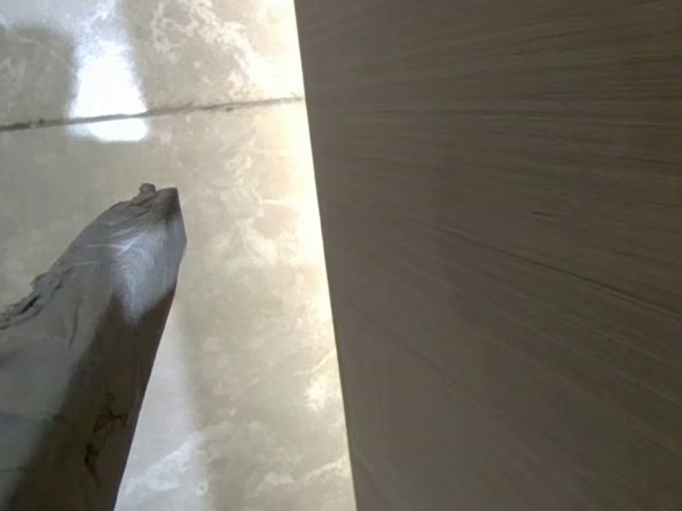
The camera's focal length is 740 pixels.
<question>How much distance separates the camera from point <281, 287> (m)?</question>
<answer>0.619 meters.</answer>
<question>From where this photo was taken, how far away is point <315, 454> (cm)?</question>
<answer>65.6 centimeters.</answer>
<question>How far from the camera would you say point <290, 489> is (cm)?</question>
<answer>65.3 centimeters.</answer>
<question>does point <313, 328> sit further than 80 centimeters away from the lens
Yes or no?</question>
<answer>No.</answer>
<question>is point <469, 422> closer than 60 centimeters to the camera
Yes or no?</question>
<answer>Yes.</answer>
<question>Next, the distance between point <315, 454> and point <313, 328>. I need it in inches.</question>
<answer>4.6 inches.</answer>
